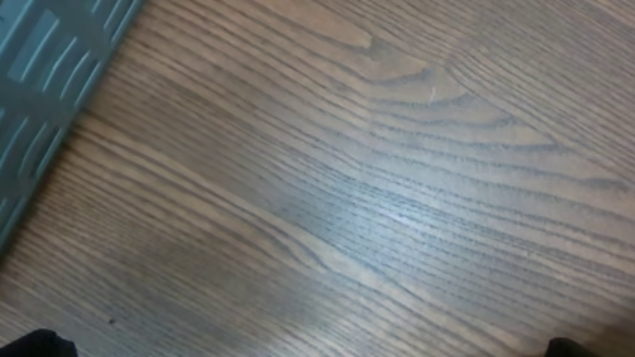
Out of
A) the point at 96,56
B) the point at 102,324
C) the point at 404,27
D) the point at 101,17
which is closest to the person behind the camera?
the point at 101,17

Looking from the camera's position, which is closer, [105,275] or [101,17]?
[101,17]

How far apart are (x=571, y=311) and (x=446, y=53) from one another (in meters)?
0.177

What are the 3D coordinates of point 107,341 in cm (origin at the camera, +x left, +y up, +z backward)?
(11.9, -9.2, -27.1)

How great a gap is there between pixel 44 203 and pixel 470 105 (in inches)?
10.11

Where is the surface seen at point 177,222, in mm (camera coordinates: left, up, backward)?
(80, -26, -278)

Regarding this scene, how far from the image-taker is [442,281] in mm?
295

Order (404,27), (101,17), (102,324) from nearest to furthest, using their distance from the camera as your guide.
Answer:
(101,17) → (102,324) → (404,27)

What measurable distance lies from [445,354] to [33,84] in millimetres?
259

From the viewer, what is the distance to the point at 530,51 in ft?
1.013

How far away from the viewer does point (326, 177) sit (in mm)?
290

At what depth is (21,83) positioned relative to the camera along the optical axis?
179mm

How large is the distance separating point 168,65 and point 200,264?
11.7cm

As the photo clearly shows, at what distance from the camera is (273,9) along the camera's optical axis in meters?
0.291

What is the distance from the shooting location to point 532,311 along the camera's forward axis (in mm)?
301

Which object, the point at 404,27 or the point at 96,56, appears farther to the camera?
the point at 404,27

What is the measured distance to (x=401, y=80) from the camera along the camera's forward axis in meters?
0.298

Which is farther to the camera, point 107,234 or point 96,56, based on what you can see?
point 107,234

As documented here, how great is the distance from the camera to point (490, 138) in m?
0.303

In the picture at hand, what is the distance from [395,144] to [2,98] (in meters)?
0.203

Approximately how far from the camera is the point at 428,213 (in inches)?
11.65

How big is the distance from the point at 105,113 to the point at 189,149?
0.052 meters

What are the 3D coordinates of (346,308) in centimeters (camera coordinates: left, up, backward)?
(-1.7, -7.7, -28.7)
